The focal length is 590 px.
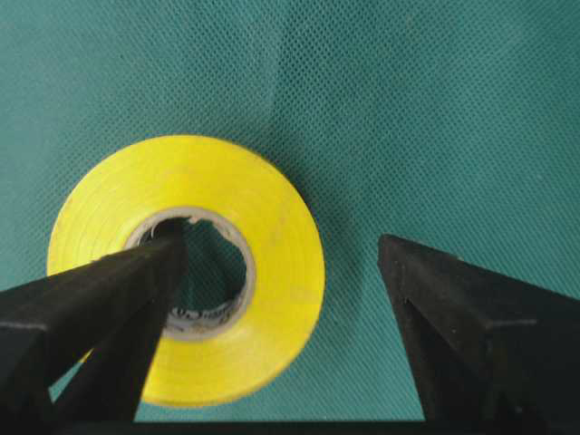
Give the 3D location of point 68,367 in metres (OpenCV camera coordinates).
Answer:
(-0.035, 0.022, 0.093)

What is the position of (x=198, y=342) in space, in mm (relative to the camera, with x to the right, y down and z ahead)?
(-24, 32, 161)

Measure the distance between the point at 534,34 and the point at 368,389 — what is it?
0.378 feet

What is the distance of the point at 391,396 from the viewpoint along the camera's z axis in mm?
183

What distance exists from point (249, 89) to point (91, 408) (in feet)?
0.311

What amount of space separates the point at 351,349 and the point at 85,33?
12.0 centimetres

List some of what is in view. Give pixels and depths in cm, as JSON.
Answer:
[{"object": "yellow tape", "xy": [186, 268], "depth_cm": 17.3}]

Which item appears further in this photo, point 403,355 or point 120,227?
point 403,355

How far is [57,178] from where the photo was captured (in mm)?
169

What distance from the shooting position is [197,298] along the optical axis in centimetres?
17.7

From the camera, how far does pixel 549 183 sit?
0.174 meters

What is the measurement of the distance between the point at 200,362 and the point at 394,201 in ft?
0.236

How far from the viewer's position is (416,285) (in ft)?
0.395

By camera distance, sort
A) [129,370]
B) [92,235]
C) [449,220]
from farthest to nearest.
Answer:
[449,220]
[92,235]
[129,370]

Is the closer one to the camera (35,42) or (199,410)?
(35,42)

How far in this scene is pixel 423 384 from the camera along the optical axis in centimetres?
12.0

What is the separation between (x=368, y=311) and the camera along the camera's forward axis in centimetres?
17.8

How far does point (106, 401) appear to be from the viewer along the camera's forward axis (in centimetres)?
11.7
